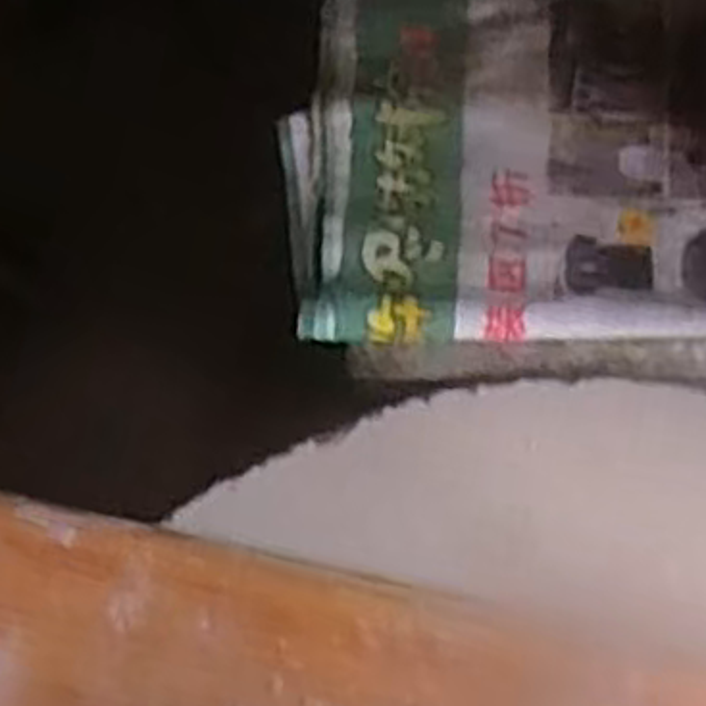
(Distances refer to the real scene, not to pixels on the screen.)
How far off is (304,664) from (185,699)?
44mm

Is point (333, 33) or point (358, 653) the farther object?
point (333, 33)

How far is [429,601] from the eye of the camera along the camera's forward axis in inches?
18.48

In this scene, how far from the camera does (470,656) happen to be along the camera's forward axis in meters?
0.460

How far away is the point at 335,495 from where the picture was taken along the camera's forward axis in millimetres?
493

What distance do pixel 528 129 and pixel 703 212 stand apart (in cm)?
7.5

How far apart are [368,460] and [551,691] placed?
107 mm

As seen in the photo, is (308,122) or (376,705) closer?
(376,705)

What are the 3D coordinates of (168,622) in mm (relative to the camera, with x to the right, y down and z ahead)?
(-65, 95, 473)

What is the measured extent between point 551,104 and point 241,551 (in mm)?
206

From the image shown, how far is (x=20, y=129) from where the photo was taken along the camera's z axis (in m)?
1.086

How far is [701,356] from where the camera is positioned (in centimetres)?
48.8

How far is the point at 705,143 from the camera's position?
0.497 m

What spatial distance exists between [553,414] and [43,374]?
72.8 centimetres

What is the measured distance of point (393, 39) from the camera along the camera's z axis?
527 millimetres

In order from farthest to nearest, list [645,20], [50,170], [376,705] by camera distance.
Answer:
1. [50,170]
2. [645,20]
3. [376,705]

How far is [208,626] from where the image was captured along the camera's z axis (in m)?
0.471

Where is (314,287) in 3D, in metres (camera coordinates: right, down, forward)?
(-0.015, -0.025, 0.504)

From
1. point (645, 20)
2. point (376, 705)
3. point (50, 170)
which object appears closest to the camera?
point (376, 705)

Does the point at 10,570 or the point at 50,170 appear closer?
the point at 10,570

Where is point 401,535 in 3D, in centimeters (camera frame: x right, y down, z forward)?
(1.8, 6.8, 48.8)

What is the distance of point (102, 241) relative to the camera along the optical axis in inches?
44.25
